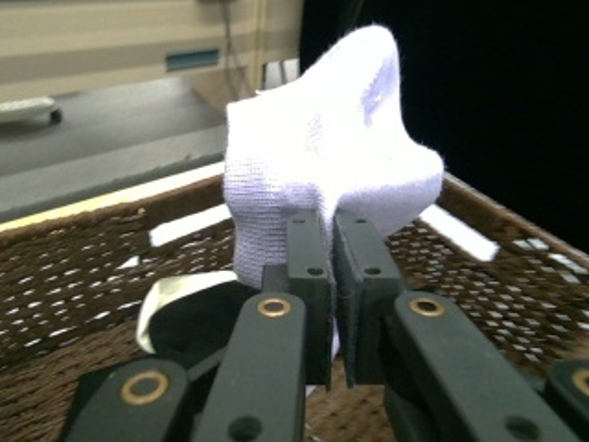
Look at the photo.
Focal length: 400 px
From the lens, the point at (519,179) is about 120.9 cm away.
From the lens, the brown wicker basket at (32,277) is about 26.8 cm away.
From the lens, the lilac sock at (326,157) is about 11.6 cm away.
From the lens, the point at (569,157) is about 107.4 cm away.
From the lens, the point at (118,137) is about 174.6 cm away.
